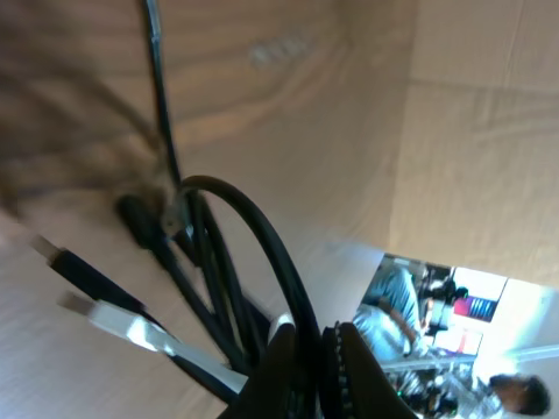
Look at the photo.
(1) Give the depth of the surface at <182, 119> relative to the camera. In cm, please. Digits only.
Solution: 20.1
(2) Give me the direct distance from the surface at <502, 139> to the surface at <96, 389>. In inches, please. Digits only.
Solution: 28.8
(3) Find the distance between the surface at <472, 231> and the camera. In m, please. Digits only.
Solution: 0.777
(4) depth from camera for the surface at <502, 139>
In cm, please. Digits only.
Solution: 67.0
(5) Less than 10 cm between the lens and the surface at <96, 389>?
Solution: no
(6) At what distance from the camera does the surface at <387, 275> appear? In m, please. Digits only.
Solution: 1.994
